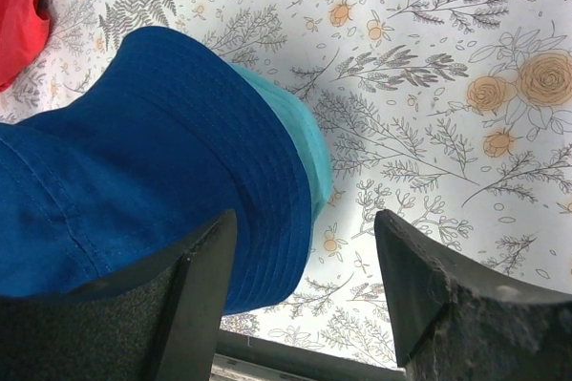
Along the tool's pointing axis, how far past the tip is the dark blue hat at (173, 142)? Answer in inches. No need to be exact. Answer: 2 inches
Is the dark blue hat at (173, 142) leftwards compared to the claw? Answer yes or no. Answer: yes
